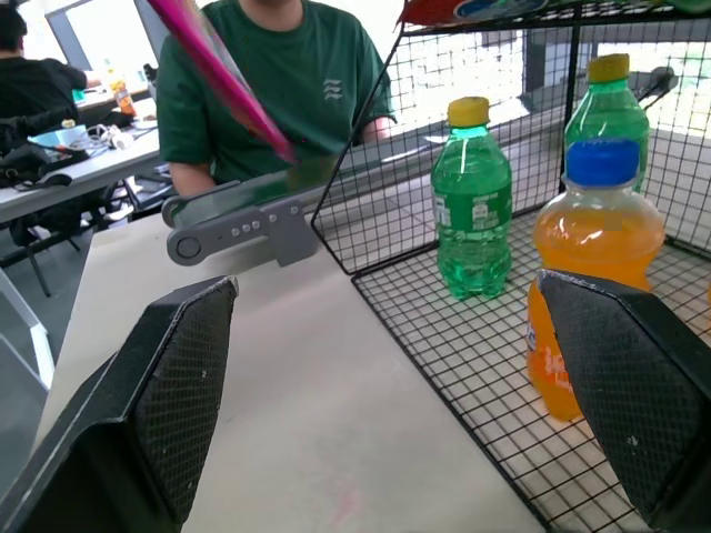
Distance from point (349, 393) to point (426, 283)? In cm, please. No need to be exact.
14
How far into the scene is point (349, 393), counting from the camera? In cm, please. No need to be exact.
31
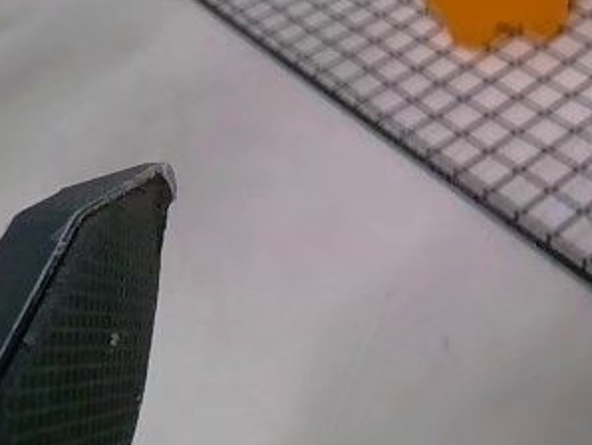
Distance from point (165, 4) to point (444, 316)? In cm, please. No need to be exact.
21
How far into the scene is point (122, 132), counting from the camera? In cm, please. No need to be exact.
29
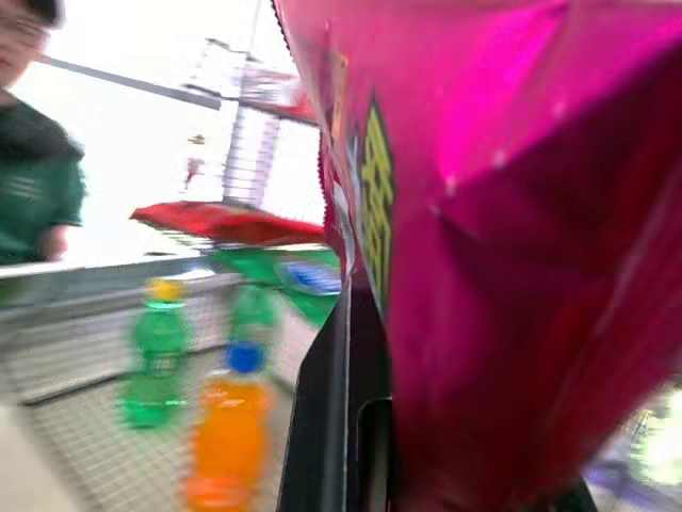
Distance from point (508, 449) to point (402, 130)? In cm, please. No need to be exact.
5
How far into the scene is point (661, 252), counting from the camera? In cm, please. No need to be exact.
5
